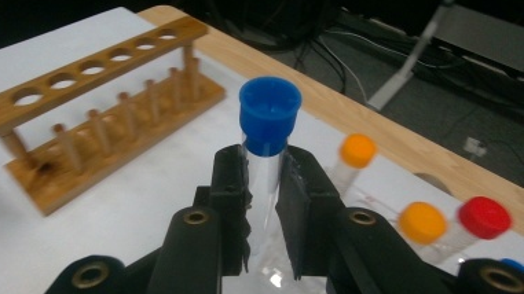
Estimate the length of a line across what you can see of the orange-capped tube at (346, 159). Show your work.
Real size ~ 1.6 cm
Edge pixels: (339, 153), (359, 170)
Size in pixels = sqrt((359 - 339)**2 + (170 - 153)**2) = 26 px
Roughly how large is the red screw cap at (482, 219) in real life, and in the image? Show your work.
Real size ~ 2.1 cm
Edge pixels: (470, 232), (498, 204)
Size in pixels = sqrt((498 - 470)**2 + (232 - 204)**2) = 40 px
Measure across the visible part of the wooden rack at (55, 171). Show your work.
Real size ~ 10.2 cm
Edge pixels: (79, 61), (122, 163)
Size in pixels = sqrt((122 - 79)**2 + (163 - 61)**2) = 111 px
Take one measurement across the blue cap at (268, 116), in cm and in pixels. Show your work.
Real size ~ 1.2 cm
Edge pixels: (239, 116), (295, 116)
Size in pixels = 295 - 239 = 56 px
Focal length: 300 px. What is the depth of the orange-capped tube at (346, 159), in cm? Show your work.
Depth = focal length * real size / size in pixels = 300 * 1.6 / 26 = 18.5 cm
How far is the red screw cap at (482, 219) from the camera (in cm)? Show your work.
Depth = focal length * real size / size in pixels = 300 * 2.1 / 40 = 15.8 cm
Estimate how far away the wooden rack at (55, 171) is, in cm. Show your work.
Depth = focal length * real size / size in pixels = 300 * 10.2 / 111 = 27.6 cm
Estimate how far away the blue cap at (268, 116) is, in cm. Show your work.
Depth = focal length * real size / size in pixels = 300 * 1.2 / 56 = 6.4 cm
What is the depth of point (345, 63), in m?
1.612
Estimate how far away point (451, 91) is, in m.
1.526
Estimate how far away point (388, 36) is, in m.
1.813
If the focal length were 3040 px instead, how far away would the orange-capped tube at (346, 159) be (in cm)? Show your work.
Depth = focal length * real size / size in pixels = 3040 * 1.6 / 26 = 187.1 cm
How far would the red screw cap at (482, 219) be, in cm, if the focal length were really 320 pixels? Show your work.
Depth = focal length * real size / size in pixels = 320 * 2.1 / 40 = 16.8 cm
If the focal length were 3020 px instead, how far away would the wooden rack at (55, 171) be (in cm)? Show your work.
Depth = focal length * real size / size in pixels = 3020 * 10.2 / 111 = 277.5 cm
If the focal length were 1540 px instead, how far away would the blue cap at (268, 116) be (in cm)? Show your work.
Depth = focal length * real size / size in pixels = 1540 * 1.2 / 56 = 33.0 cm
